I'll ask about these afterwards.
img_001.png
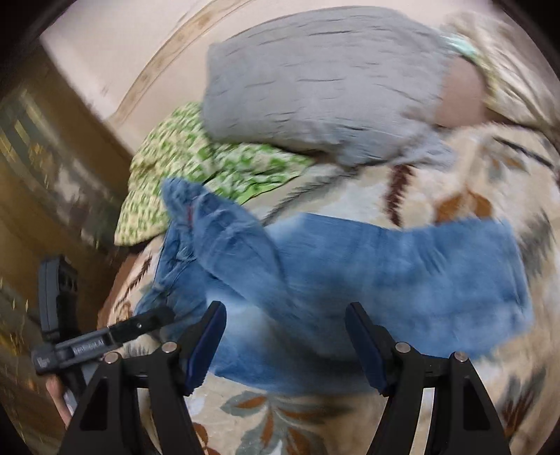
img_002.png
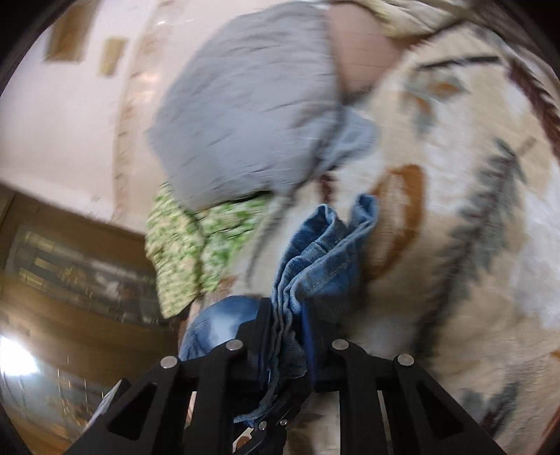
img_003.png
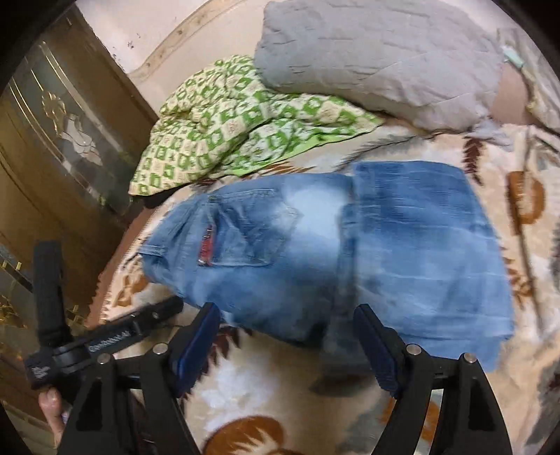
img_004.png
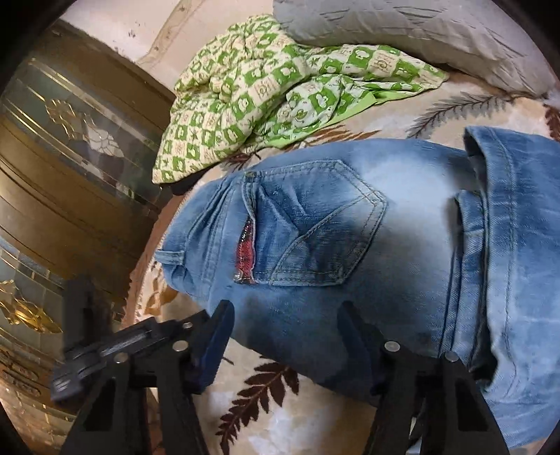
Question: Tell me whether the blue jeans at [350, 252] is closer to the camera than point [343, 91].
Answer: yes

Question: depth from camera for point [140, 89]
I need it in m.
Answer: 0.649 m

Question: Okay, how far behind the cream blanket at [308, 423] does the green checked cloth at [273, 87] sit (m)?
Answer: 0.144 m

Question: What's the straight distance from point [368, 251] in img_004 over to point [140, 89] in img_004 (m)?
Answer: 1.182 m

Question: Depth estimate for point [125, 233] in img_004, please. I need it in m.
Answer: 0.757 m

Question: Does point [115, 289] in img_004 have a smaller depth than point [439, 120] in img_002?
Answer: no

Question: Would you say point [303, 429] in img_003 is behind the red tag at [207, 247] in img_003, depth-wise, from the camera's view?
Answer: no

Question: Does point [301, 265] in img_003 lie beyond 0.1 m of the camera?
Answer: yes

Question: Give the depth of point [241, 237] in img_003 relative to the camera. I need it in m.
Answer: 0.232 m

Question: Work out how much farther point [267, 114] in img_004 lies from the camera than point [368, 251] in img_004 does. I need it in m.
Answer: 0.193 m

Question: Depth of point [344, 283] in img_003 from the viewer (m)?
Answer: 0.174 m

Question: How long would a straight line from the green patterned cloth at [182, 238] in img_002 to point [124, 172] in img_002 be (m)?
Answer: 0.684 m

